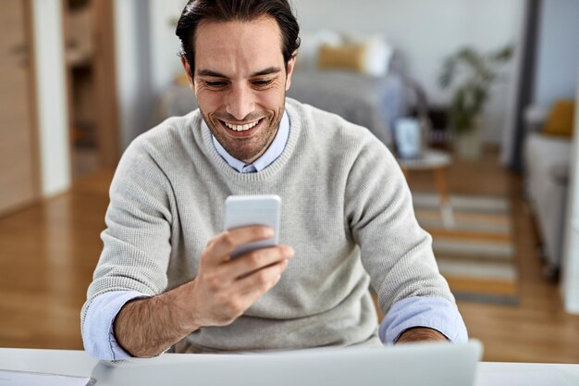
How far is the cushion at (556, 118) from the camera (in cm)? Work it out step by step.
Endpoints: (562, 98), (562, 137)
True size ≈ 24.9 cm
Size in pixels = 137 - 98 = 39 px
Focal length ≈ 720 px
Depth = focal length × true size / size in pixels = 720 × 24.9 / 39 = 459.7 cm
